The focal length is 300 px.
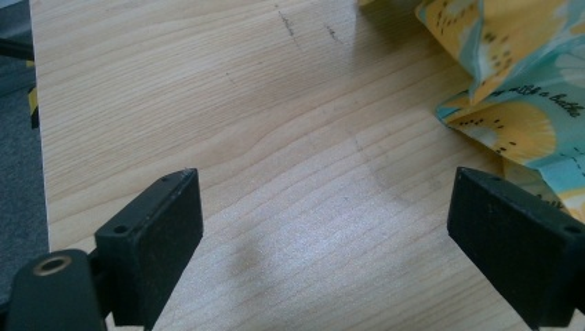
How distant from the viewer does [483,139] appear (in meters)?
0.126

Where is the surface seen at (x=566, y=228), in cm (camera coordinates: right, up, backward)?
(5.7, -1.3, -6.1)

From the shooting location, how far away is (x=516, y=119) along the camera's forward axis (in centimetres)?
12.4

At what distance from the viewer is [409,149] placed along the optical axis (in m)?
0.136

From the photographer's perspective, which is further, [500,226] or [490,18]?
[490,18]

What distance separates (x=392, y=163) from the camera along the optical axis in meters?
0.134

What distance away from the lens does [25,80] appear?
3.191ft

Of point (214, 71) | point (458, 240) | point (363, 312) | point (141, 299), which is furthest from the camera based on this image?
point (214, 71)

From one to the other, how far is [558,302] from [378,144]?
8.7cm

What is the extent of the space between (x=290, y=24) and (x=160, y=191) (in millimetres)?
135

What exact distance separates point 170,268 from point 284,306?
0.182 feet

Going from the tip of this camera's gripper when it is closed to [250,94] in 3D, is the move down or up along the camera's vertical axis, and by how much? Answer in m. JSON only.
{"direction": "up", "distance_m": 0.044}

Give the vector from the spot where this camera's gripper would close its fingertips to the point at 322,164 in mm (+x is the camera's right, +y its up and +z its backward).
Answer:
(4, 7, -25)

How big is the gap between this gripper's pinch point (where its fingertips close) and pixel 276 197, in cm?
2.8

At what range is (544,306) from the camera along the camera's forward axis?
6.4 cm

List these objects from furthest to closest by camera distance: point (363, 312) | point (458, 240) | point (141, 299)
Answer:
point (363, 312), point (458, 240), point (141, 299)

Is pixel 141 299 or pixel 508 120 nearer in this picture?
pixel 141 299

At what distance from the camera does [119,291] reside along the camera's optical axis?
0.211ft

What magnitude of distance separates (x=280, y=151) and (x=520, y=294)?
100 mm

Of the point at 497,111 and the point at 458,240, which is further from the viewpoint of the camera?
the point at 497,111

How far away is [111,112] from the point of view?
16.1 cm

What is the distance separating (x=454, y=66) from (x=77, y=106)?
20.4 cm

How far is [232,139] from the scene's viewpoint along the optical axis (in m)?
0.147

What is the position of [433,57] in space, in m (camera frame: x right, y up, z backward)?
(0.075, 0.057, -0.156)

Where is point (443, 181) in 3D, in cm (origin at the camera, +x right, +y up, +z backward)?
(6.6, -0.7, -12.9)

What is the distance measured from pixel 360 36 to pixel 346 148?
71 mm

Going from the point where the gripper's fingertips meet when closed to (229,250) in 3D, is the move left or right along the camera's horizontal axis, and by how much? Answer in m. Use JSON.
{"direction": "left", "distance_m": 0.036}
